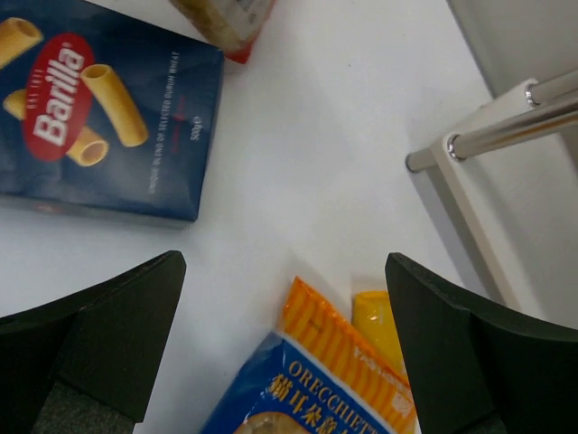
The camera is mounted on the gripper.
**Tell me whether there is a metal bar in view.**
Yes, there is a shiny metal bar on the right.

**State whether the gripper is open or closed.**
The gripper is open.

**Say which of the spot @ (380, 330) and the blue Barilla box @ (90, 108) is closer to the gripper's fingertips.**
the blue Barilla box

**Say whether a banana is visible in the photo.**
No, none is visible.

